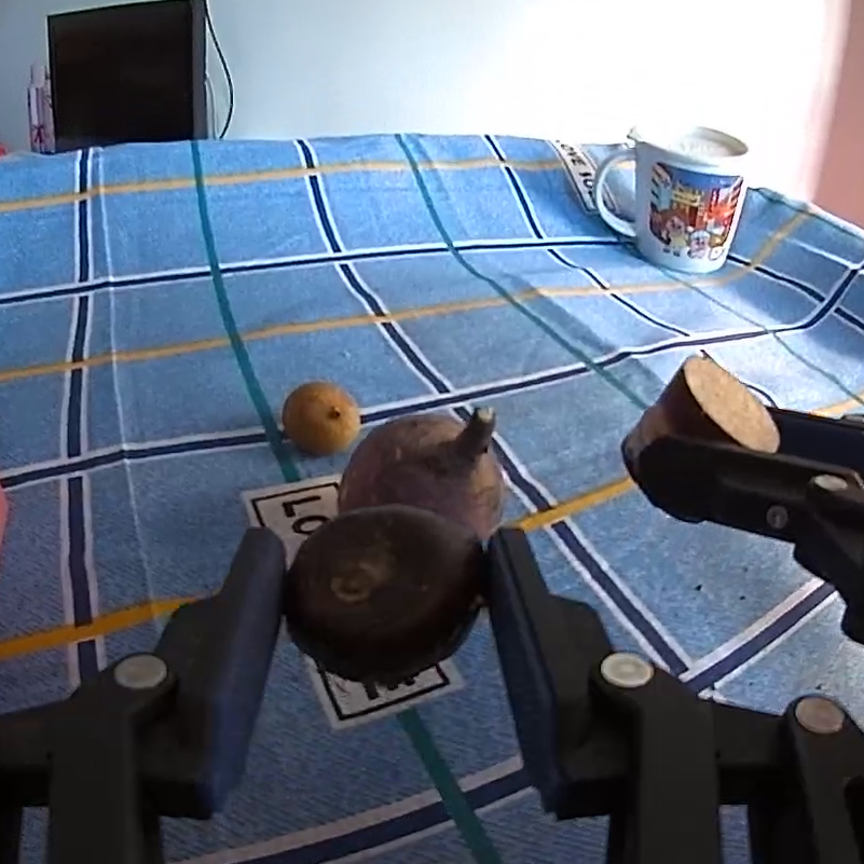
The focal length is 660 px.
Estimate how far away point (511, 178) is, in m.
0.481
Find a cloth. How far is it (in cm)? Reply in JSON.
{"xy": [129, 311], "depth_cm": 33.5}
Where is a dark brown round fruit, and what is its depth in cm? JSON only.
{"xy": [381, 593], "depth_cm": 10.9}
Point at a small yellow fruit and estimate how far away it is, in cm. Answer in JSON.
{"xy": [321, 417], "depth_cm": 23.5}
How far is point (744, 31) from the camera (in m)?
0.899
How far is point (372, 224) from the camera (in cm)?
42.7
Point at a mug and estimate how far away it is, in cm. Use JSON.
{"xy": [693, 175], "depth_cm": 40.3}
